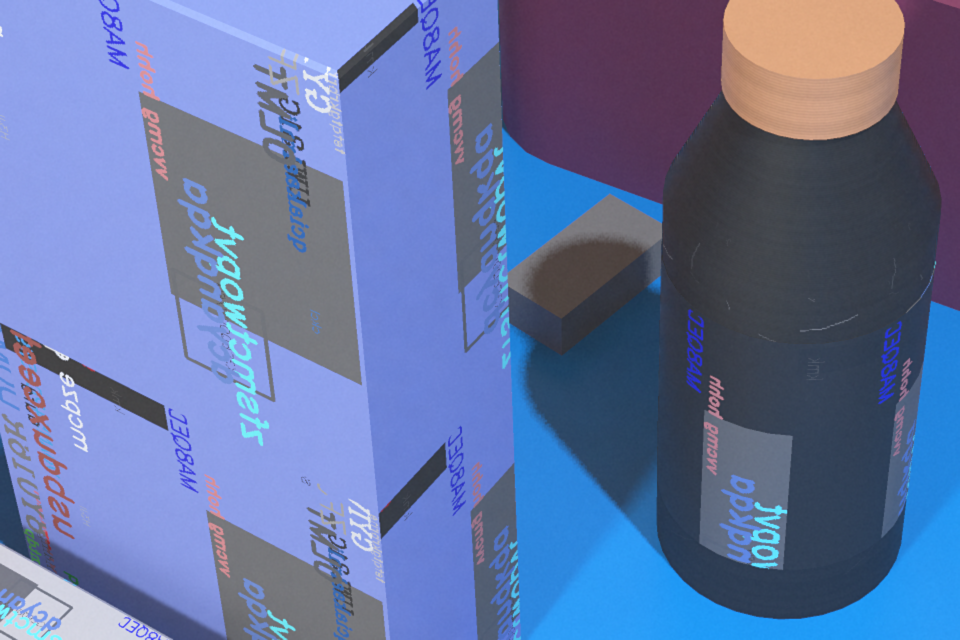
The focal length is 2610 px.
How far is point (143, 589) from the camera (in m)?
0.495
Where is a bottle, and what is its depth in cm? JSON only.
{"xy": [794, 313], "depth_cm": 45.0}
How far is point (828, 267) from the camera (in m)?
0.444
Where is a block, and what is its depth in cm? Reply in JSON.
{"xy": [585, 274], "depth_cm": 56.3}
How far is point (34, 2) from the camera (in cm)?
39.7
